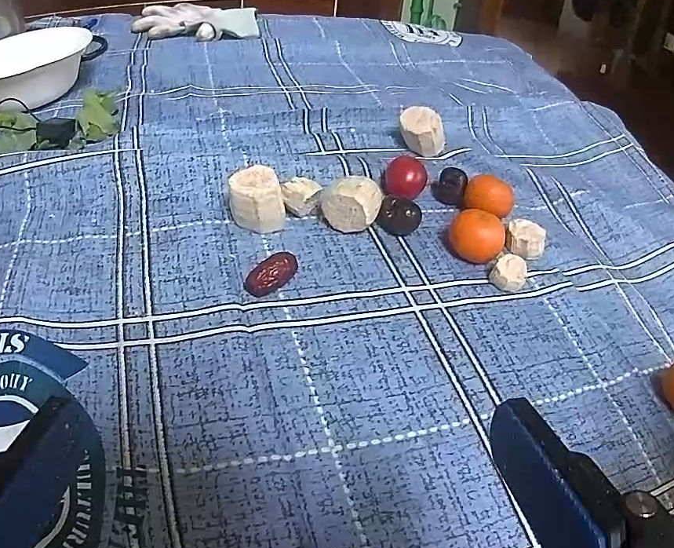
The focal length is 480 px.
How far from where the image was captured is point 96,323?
222 millimetres

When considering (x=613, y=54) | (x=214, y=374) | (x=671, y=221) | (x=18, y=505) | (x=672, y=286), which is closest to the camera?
(x=18, y=505)

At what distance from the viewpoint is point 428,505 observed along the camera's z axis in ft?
0.589

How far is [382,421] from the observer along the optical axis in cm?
20.7

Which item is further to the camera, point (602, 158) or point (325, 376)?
point (602, 158)

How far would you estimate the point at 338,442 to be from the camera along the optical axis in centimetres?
19.7

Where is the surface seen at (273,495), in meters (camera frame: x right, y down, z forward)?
(-0.023, 0.087, 0.175)

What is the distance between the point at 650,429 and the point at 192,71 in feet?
1.612

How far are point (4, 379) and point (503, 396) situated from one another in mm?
240

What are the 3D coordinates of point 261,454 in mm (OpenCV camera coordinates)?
(-30, 74, 187)

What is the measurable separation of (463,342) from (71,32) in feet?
1.557

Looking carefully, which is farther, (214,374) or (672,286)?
(672,286)

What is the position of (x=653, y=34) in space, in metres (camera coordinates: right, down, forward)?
(2.050, -1.468, 2.296)

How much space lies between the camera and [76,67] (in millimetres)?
384

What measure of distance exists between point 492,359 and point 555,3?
4.854 m

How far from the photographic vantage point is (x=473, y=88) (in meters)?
0.496

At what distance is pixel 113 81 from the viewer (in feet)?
1.396

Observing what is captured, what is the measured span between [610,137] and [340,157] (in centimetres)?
29.3

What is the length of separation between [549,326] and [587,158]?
9.52 inches

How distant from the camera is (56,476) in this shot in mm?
80

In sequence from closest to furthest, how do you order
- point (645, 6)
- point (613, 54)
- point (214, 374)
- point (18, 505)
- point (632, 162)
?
point (18, 505)
point (214, 374)
point (632, 162)
point (645, 6)
point (613, 54)

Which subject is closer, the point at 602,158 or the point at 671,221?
the point at 671,221

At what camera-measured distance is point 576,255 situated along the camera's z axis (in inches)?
12.10
